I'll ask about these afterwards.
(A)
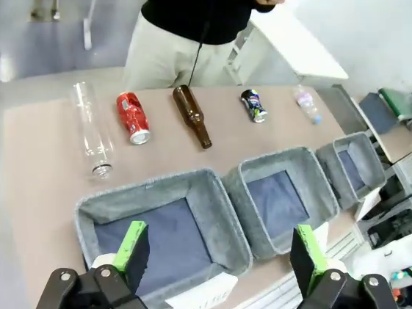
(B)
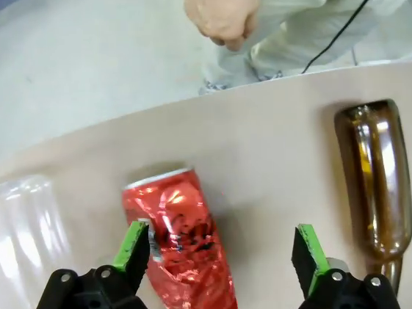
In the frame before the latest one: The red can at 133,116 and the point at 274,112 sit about 0.52m from each other.
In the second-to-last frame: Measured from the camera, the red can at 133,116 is 0.61m away.
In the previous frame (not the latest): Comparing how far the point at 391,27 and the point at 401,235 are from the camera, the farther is the point at 391,27.
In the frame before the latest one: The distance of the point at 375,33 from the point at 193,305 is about 3.74m.
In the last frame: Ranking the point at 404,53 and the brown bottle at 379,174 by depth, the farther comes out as the point at 404,53.
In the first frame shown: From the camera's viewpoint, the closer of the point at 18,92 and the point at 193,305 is the point at 193,305.
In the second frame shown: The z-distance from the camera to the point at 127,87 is 1.10m.
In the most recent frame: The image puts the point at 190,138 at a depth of 0.20m.
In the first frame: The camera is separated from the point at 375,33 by 2.74m.
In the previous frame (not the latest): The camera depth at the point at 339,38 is 2.78m.
